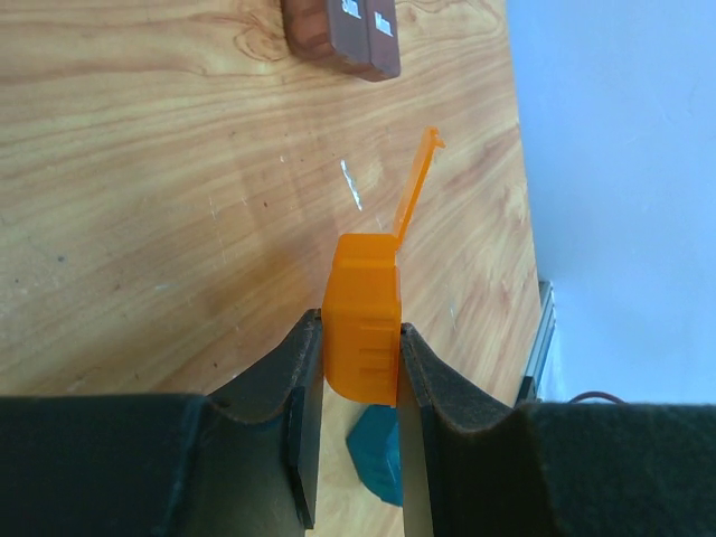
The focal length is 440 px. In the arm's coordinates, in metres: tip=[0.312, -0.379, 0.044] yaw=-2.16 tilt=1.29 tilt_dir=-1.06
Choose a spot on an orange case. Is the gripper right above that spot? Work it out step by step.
Orange case: at (361, 310)
Spot straight below the gripper: (287, 326)
Error right in the image ≈ -0.024 m (as if seen from straight overhead; perspective puts the point's pixel right of the landing spot)
Error up in the image ≈ 0.003 m
Image right, in the arm's axes = (cos(yaw), sin(yaw)) = (cos(-2.16), sin(-2.16)) = (-0.556, -0.831)
Image up, in the arm's axes = (-sin(yaw), cos(yaw)) = (0.831, -0.556)
Move = error right × image right + error up × image up = -0.024 × (-0.556, -0.831) + 0.003 × (0.831, -0.556) = (0.016, 0.018) m
Target = tip + move = (0.312, -0.379) + (0.016, 0.018) = (0.328, -0.361) m
Distance to move = √(0.016² + 0.018²) = 0.024 m
Lined up (within 0.02 m)? 0.024 ≥ 0.02, so no
